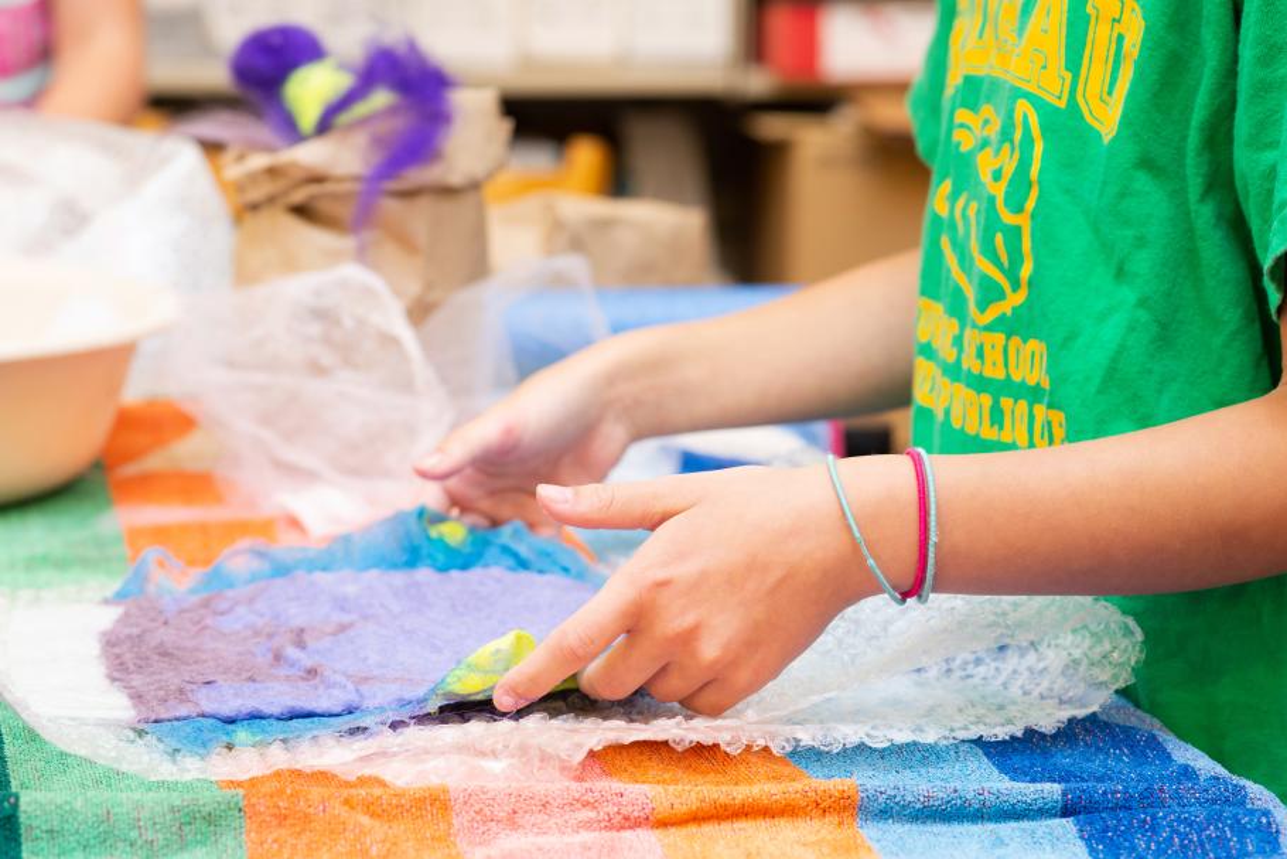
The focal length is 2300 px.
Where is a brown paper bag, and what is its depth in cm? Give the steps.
Pixel: (402, 217)
Edge pixels: (238, 225), (504, 160)
Apparent span = sqrt((504 - 238)^2 + (225 - 160)^2) = 274 px
Real span: about 15.2 cm
Distance from the camera = focal length * real span / apparent span = 2300 * 15.2 / 274 = 127.6 cm
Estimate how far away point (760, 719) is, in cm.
86.5
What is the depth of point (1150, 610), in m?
0.912
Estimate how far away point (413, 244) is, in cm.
127.8
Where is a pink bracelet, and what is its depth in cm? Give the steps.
Pixel: (919, 527)
Edge pixels: (915, 597), (919, 453)
Apparent span = sqrt((919 - 915)^2 + (597 - 453)^2) = 144 px
Real span: about 5.2 cm
Distance from the camera = focal length * real span / apparent span = 2300 * 5.2 / 144 = 83.1 cm
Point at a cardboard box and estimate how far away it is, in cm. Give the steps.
Pixel: (832, 194)
Edge pixels: (754, 228), (919, 160)
Apparent span = sqrt((919 - 754)^2 + (228 - 160)^2) = 178 px
Real span: about 20.2 cm
Distance from the camera = focal length * real span / apparent span = 2300 * 20.2 / 178 = 261.0 cm
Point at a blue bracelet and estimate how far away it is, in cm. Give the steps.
Pixel: (860, 534)
Edge pixels: (828, 454), (898, 604)
Apparent span = sqrt((898 - 828)^2 + (604 - 454)^2) = 166 px
Real span: about 6.0 cm
Distance from the camera = focal length * real span / apparent span = 2300 * 6.0 / 166 = 83.1 cm
